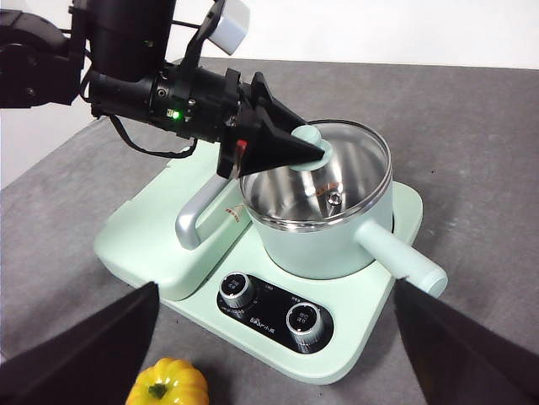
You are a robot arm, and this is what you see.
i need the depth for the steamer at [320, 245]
355 millimeters.

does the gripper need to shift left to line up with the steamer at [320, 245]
No.

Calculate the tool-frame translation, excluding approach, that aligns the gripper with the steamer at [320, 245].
Right: 41 millimeters and down: 94 millimeters.

